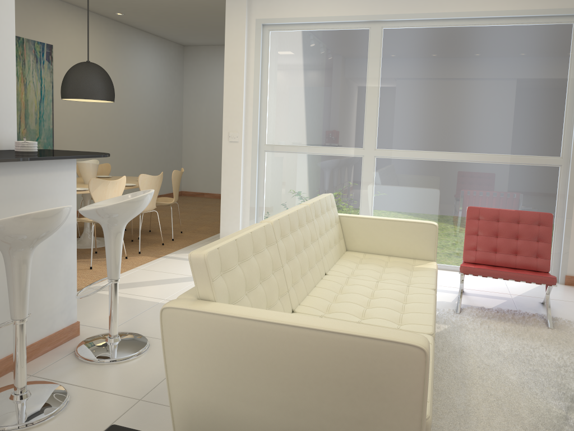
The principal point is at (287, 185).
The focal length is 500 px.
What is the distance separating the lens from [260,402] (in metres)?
1.76

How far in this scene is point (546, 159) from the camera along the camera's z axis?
500cm

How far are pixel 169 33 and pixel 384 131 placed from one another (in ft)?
18.2

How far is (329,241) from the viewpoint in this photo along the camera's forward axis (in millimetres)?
3693

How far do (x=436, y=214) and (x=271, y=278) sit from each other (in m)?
3.37

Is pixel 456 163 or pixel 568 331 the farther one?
pixel 456 163

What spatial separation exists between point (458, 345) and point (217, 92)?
808cm

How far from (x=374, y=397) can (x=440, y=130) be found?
410 centimetres

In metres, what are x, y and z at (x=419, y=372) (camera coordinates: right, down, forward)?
(0.42, 0.59, 1.59)

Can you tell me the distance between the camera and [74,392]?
261 cm

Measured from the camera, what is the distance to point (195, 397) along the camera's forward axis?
1.84 m

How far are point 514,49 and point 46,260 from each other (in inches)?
183

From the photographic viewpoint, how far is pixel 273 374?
1736mm

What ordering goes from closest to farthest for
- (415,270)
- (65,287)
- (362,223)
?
1. (65,287)
2. (415,270)
3. (362,223)

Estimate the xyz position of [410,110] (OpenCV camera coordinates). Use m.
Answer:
(1.33, -0.82, 5.36)

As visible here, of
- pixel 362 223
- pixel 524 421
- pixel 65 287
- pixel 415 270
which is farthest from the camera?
pixel 362 223

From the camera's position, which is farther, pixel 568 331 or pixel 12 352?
pixel 568 331

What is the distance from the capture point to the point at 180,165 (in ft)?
35.1

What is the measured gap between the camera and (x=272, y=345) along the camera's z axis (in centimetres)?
173

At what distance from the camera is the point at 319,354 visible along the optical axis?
5.51 ft

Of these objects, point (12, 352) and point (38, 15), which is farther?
point (38, 15)

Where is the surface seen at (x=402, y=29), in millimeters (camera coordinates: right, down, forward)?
(1240, -1677, 5317)

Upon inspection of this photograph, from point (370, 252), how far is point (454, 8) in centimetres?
277
